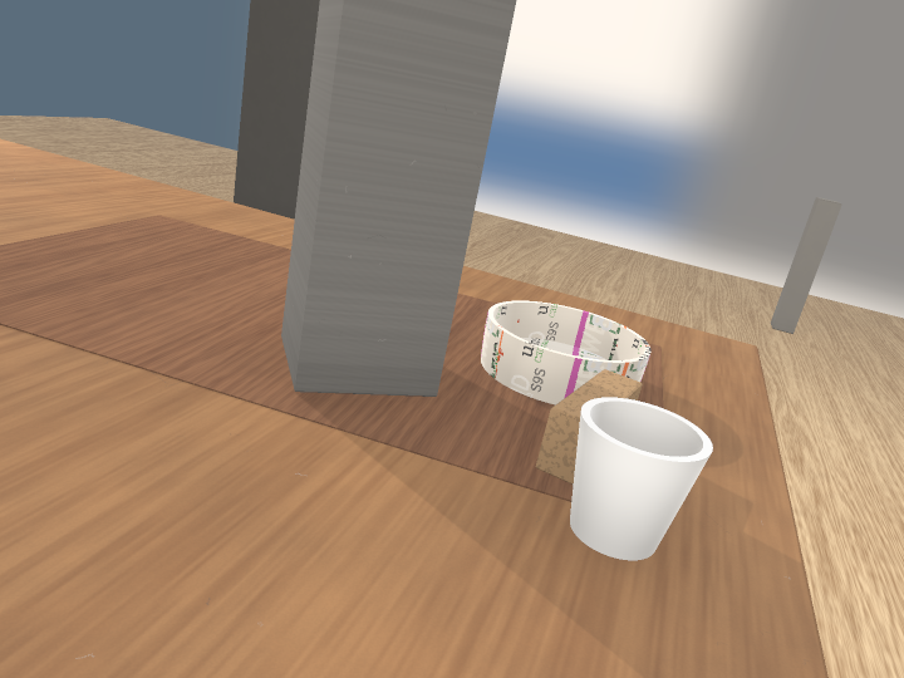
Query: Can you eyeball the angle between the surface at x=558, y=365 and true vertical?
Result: 2°.
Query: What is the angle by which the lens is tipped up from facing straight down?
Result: 70°.
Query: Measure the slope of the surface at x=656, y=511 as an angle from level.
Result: 81°.
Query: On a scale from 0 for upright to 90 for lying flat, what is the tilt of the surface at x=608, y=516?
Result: 9°.
